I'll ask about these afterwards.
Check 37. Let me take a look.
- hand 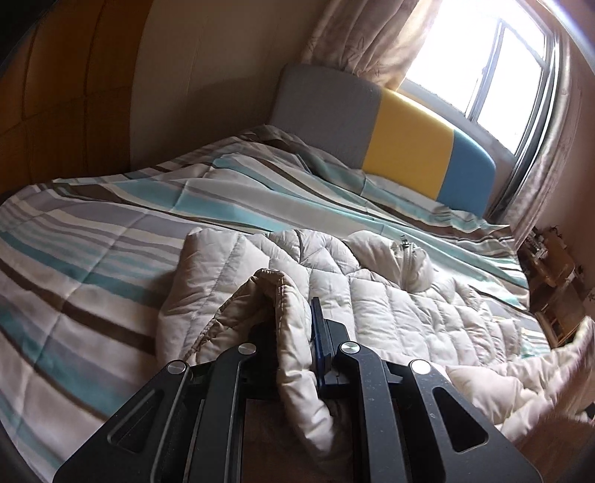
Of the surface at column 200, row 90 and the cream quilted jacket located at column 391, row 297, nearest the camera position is the cream quilted jacket located at column 391, row 297.
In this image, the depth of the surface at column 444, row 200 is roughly 86.7 cm.
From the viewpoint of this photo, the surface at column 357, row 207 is 65.2 cm away.
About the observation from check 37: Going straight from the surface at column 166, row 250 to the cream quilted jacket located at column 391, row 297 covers 28.0 cm.
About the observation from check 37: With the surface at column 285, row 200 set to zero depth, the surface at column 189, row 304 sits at -30.0 cm.
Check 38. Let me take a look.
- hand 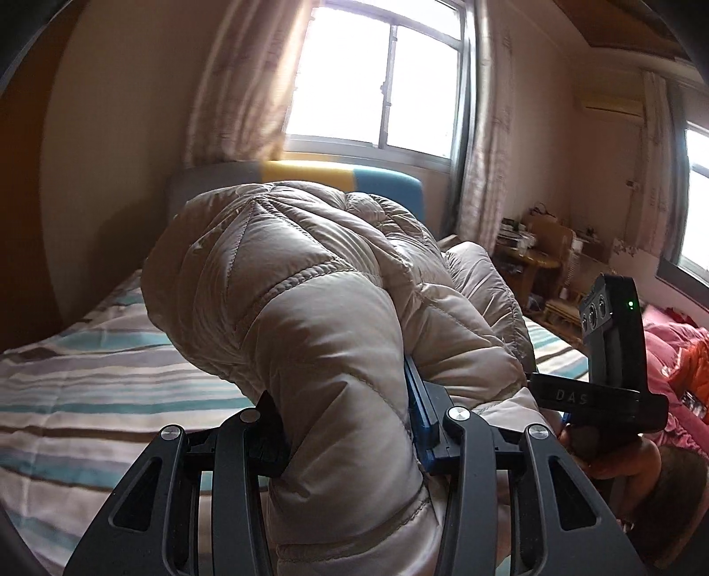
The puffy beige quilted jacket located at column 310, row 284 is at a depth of 9.0 cm.
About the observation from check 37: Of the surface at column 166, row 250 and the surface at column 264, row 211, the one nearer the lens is the surface at column 166, row 250.
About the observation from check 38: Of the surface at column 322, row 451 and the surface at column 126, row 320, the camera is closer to the surface at column 322, row 451.
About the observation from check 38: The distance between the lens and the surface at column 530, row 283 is 150.0 cm.
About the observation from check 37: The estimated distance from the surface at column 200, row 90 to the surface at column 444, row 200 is 130.7 cm.
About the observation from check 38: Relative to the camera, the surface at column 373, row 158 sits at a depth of 134.6 cm.
